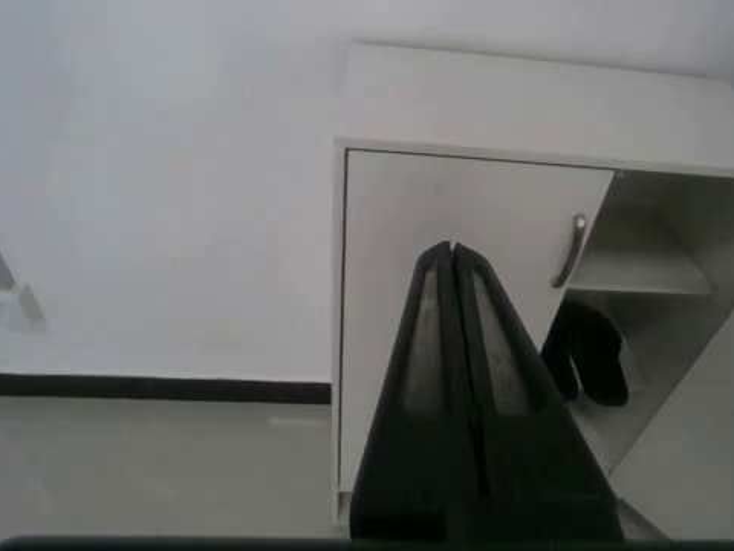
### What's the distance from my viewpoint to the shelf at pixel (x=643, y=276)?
512mm

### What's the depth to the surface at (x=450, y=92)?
419mm

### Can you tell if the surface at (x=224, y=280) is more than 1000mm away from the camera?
No

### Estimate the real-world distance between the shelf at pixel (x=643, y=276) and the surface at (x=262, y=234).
466mm

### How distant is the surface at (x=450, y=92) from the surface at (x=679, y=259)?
347mm

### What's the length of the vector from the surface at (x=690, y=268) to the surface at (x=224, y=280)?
600mm

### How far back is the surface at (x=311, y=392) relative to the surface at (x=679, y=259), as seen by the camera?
330mm

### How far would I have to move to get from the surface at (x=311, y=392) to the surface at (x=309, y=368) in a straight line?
57mm

